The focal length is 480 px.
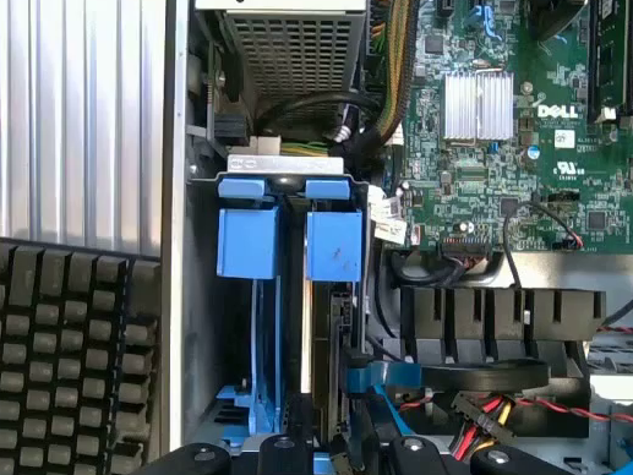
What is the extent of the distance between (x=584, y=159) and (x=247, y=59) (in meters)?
0.24

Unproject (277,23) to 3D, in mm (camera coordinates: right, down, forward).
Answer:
(-15, -81, 186)

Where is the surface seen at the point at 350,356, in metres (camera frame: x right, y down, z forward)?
(0.013, 0.045, 0.182)

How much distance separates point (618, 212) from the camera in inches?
12.80

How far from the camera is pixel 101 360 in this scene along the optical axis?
0.30 m

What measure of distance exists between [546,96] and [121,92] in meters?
0.29

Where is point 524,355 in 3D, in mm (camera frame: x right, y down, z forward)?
(106, 60, 244)

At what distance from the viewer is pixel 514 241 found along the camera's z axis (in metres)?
0.33

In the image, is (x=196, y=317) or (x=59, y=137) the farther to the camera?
(x=59, y=137)

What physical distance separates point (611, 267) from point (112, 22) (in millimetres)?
395

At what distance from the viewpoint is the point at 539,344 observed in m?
0.25

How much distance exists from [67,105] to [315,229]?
0.26m

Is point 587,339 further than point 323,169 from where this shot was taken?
Yes

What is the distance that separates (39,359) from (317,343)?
22.5cm

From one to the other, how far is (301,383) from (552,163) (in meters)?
0.24

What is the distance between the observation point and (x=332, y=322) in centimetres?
19.0

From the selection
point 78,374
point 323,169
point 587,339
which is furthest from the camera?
point 78,374

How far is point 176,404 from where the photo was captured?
0.17m

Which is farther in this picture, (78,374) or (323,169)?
(78,374)

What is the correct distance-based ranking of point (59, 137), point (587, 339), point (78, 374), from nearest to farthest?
1. point (587, 339)
2. point (78, 374)
3. point (59, 137)

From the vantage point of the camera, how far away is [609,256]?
1.104 feet

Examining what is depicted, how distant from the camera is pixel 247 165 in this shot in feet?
0.61

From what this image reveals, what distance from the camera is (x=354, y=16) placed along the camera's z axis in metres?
0.18
